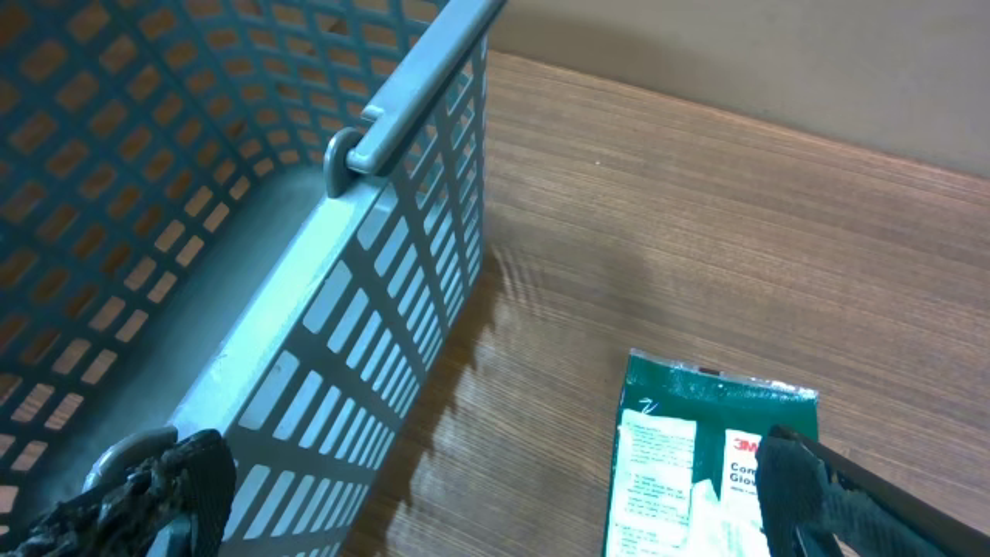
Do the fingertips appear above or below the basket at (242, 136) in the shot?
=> Below
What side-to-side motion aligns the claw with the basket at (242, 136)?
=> Left by 220 mm
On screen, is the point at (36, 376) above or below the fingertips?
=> Above
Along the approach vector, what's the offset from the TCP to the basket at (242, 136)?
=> 369 mm
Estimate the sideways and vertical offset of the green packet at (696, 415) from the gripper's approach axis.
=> Right by 143 mm, down by 172 mm
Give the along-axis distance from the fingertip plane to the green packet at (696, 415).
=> 209 mm
